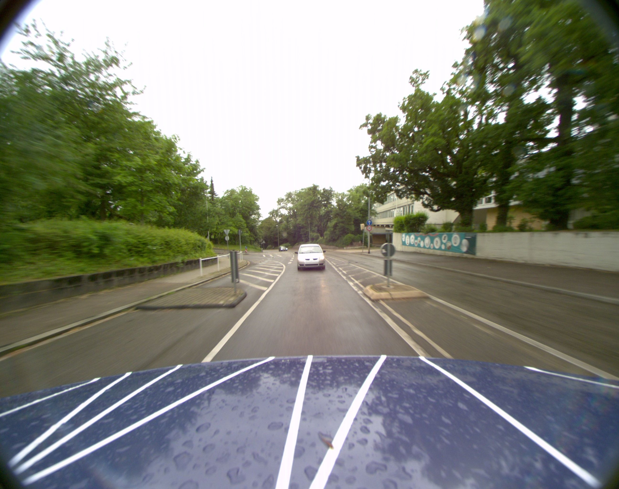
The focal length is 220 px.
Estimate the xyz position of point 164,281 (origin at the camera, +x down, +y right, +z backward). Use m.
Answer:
(1.57, -6.60, -9.82)

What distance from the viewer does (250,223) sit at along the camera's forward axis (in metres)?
56.6

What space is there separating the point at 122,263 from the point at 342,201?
3677cm

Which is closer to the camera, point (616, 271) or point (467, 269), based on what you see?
point (616, 271)

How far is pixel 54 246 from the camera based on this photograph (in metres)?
6.85

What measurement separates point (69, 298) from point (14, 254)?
164 cm

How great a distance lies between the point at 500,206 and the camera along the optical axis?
13.2 meters

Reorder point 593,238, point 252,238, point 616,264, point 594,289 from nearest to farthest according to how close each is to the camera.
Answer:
point 594,289, point 616,264, point 593,238, point 252,238

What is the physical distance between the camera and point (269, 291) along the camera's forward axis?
7.82m

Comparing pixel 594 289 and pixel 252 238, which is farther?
pixel 252 238

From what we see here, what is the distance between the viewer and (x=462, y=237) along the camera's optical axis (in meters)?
15.2

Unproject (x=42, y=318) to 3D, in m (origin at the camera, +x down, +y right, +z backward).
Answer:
(1.64, -6.20, -5.03)

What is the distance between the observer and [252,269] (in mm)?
15494

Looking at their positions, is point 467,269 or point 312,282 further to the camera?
point 467,269

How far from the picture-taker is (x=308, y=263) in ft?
40.6

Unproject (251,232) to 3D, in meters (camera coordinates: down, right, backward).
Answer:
(-3.94, -15.90, -58.73)

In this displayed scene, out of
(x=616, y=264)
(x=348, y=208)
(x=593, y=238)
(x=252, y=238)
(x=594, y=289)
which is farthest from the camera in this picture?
(x=252, y=238)

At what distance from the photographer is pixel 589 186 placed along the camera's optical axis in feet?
27.9

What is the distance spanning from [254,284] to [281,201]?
67.7 metres

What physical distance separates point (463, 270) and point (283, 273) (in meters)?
9.10

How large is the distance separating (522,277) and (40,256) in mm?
16003

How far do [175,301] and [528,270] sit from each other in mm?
13871

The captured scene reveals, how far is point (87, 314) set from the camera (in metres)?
5.35
